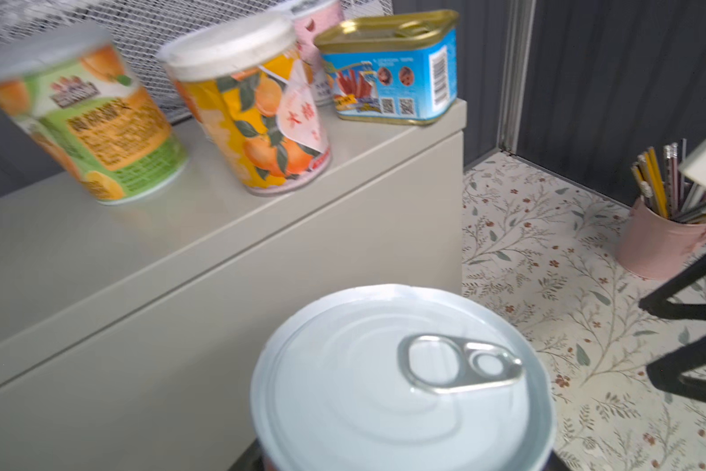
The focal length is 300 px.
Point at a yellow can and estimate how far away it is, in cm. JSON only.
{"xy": [241, 73], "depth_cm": 14.3}
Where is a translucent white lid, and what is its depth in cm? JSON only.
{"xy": [230, 47], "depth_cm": 13.8}
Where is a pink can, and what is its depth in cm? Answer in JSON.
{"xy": [327, 17], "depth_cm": 23.8}
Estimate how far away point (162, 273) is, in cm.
17.3
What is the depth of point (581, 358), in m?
0.44
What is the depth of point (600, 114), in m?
0.62
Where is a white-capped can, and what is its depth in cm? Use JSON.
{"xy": [401, 393], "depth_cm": 7.3}
